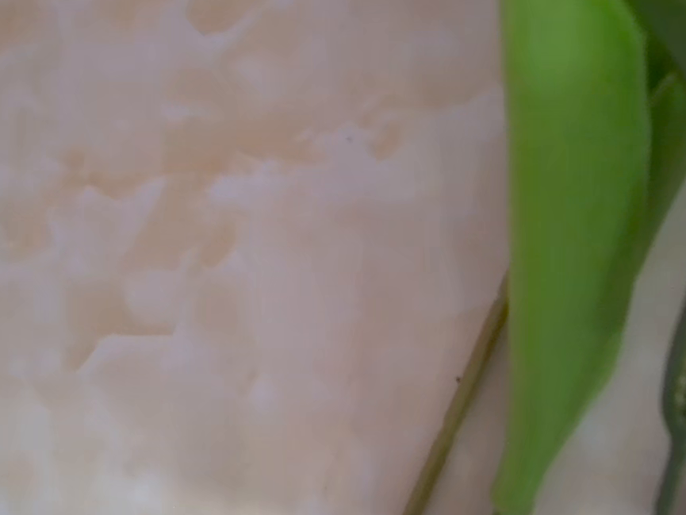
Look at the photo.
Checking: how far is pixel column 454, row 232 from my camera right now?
9.1 centimeters
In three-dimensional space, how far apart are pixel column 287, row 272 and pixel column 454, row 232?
3.3 centimeters
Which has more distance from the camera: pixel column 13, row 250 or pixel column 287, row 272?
pixel column 13, row 250
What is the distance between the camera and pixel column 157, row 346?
11.5 centimeters
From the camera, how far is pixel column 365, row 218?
9.6 centimeters
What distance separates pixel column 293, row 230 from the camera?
10.2 centimeters
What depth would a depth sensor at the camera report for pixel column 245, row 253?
10.6 centimeters
